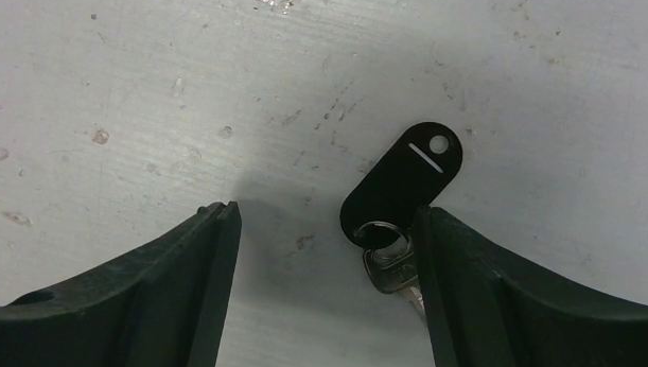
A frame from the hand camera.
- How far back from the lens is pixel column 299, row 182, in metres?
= 0.155
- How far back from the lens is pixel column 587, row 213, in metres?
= 0.151
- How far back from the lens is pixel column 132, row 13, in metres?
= 0.144
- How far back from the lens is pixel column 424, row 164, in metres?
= 0.149
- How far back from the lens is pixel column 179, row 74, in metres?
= 0.148
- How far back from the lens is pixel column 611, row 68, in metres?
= 0.139
